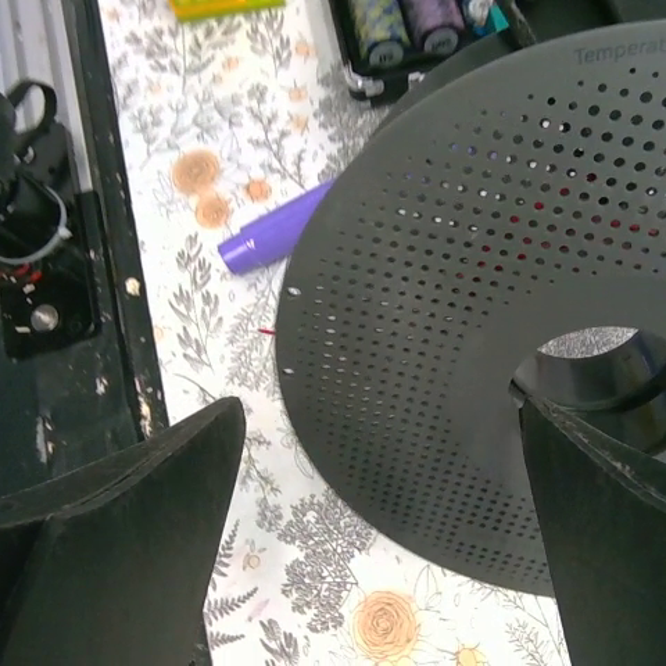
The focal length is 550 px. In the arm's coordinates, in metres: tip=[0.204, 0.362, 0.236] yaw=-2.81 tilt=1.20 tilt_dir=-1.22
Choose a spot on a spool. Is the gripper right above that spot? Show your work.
Spool: at (378, 20)
Spot straight below the gripper: (387, 426)
Error right in the image ≈ -0.014 m
Error up in the image ≈ 0.327 m
Image right, in the arm's axes = (cos(yaw), sin(yaw)) = (cos(-2.81), sin(-2.81)) = (-0.946, -0.326)
Image up, in the arm's axes = (-sin(yaw), cos(yaw)) = (0.326, -0.946)
Move = error right × image right + error up × image up = -0.014 × (-0.946, -0.326) + 0.327 × (0.326, -0.946) = (0.120, -0.305) m
Goal = tip + move = (0.204, 0.362) + (0.120, -0.305) = (0.324, 0.057) m
Length of the move = √(0.120² + (-0.305)²) = 0.328 m
Lined up (within 0.02 m)? 0.328 ≥ 0.02, so no
